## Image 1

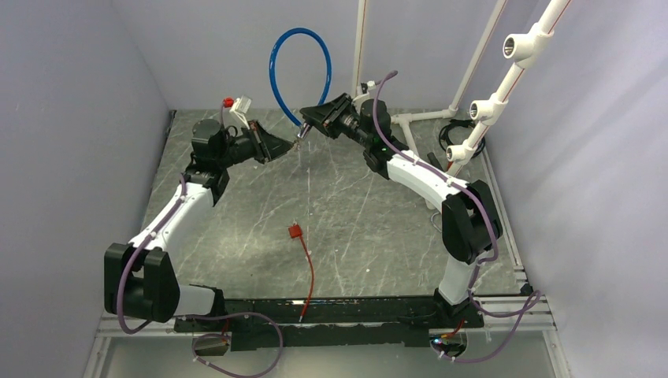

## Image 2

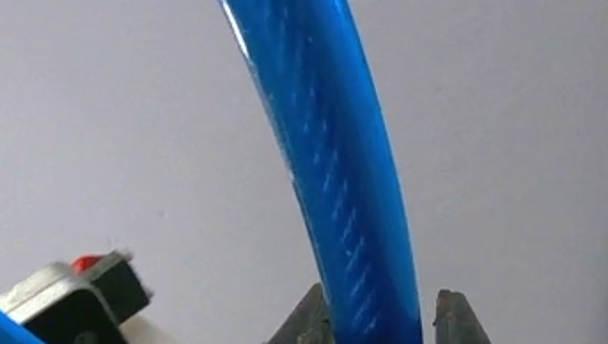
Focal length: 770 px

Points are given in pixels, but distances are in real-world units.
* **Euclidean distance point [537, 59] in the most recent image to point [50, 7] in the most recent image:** 0.408 metres.
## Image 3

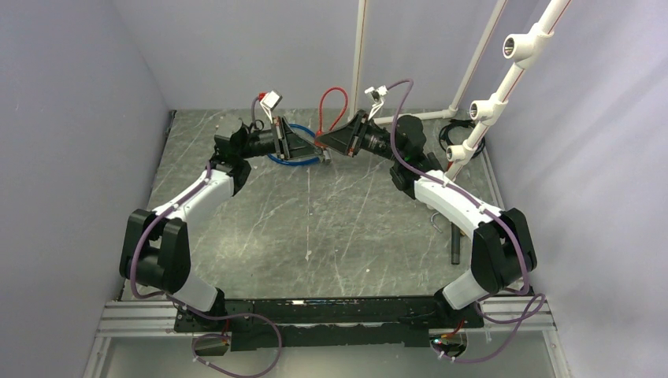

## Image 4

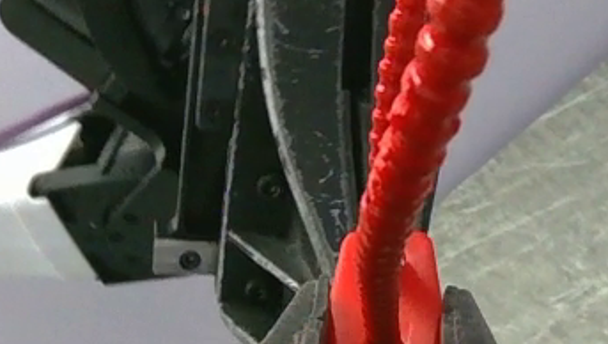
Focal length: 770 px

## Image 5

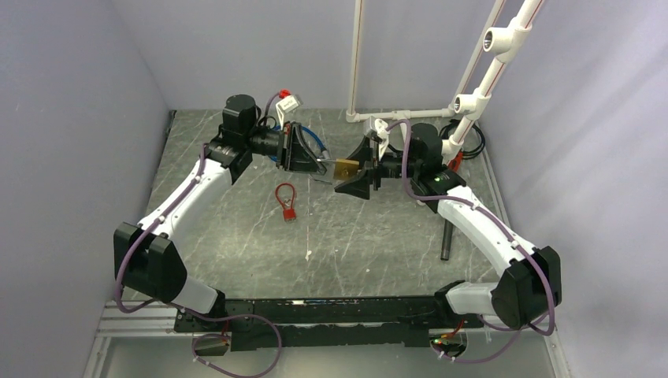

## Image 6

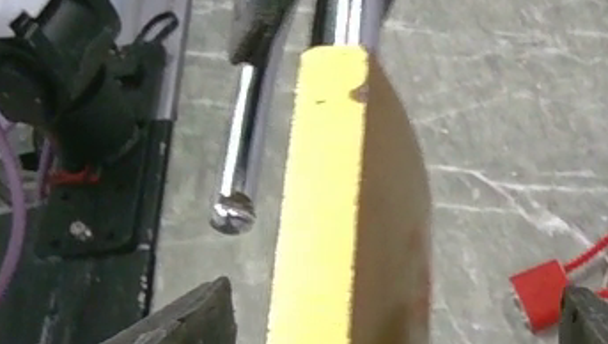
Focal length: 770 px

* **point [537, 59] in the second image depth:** 0.672 metres.
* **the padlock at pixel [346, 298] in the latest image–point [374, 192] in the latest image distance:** 0.016 metres.
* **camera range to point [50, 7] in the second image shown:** 0.650 metres.
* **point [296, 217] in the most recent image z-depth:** 0.085 metres.
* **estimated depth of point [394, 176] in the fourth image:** 0.093 metres.
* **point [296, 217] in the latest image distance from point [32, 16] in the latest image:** 0.437 metres.
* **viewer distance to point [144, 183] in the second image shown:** 0.667 metres.
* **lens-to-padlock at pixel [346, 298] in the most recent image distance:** 0.078 metres.
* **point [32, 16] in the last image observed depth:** 0.482 metres.
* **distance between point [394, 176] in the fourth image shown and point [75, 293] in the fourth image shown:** 0.777 metres.
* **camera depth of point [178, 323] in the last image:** 0.121 metres.
